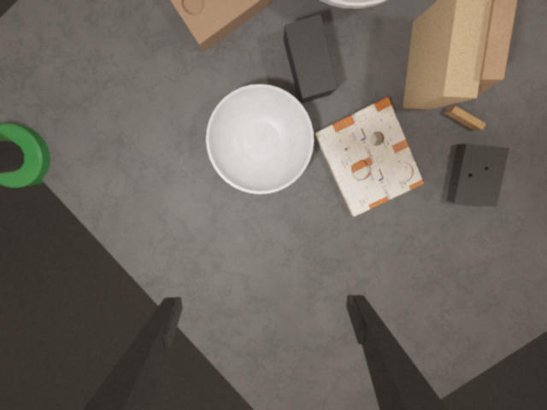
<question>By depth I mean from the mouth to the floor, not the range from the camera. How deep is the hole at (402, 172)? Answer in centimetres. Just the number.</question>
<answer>0.3</answer>
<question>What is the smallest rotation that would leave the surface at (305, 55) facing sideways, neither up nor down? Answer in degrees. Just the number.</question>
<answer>90</answer>
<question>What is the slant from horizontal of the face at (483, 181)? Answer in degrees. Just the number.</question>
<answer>0</answer>
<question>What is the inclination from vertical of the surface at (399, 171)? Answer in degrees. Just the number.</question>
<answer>89</answer>
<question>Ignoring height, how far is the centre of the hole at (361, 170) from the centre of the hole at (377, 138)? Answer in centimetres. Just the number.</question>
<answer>4.9</answer>
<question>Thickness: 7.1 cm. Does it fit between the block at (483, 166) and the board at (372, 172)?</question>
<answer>No</answer>
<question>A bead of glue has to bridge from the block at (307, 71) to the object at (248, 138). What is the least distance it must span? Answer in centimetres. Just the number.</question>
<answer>0.6</answer>
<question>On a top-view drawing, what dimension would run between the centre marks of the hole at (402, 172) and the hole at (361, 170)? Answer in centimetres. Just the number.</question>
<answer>6.0</answer>
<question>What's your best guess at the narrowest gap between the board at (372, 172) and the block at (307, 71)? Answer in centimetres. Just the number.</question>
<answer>3.8</answer>
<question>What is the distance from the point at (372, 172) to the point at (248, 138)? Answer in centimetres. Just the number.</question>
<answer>18.5</answer>
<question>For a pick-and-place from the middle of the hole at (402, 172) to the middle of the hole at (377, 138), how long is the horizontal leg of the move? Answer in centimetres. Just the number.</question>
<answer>6.2</answer>
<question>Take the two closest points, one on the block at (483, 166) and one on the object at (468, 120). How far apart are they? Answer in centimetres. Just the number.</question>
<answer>2.1</answer>
